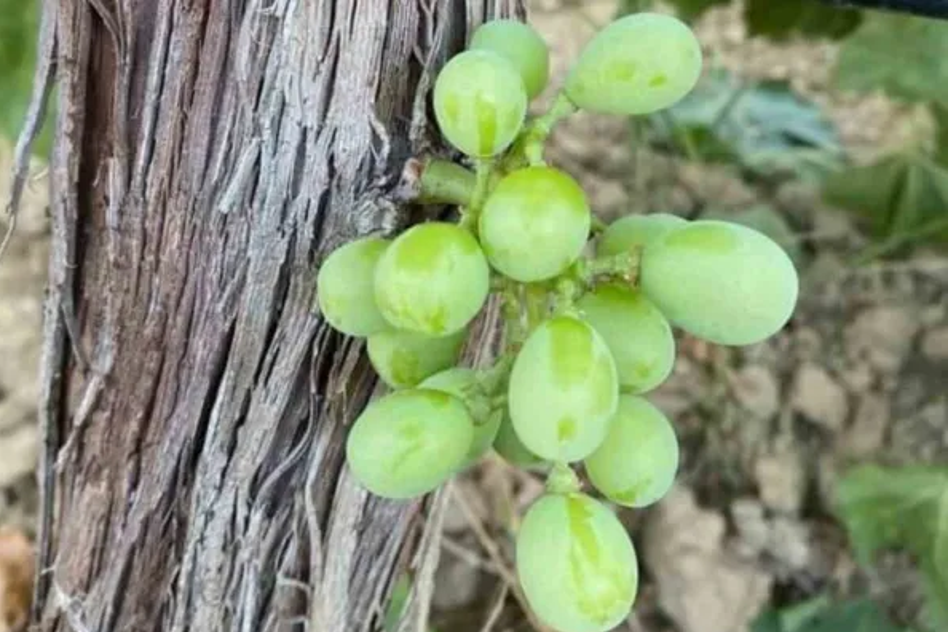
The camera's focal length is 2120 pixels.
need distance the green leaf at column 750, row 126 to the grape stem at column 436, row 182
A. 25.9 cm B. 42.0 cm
B. 42.0 cm

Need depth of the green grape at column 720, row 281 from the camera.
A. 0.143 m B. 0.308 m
B. 0.308 m

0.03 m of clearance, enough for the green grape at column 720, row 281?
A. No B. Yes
B. Yes

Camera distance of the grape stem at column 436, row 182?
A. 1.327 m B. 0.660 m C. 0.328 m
C. 0.328 m

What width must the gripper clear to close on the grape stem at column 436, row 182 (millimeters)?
7 mm

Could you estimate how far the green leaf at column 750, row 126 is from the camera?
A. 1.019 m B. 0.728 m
B. 0.728 m

